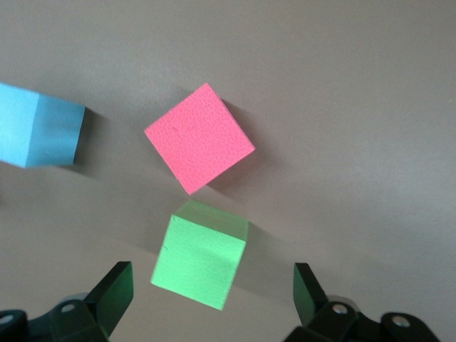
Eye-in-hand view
**Is 200 mm more than the distance from the fingertips to the table block seen at (198, 138)? Reply YES or NO.**
YES

**How far to the left or right of where the gripper is pointing is the light blue block seen at (40, 125), in mm?**
147 mm left

**Is the gripper more to the left than the green block seen at (200, 256) is? Reply YES or NO.**
NO

**After going 70 mm forward, am I still short of the green block seen at (200, 256)? Reply YES or NO.**
NO

**Report the light blue block seen at (40, 125)'s offset above or below the gripper's aim line in the tool frame. Measure in mm.**
97 mm up

**How much approach distance remains between the fingertips and the light blue block seen at (40, 125), in mm?**
approx. 70 mm

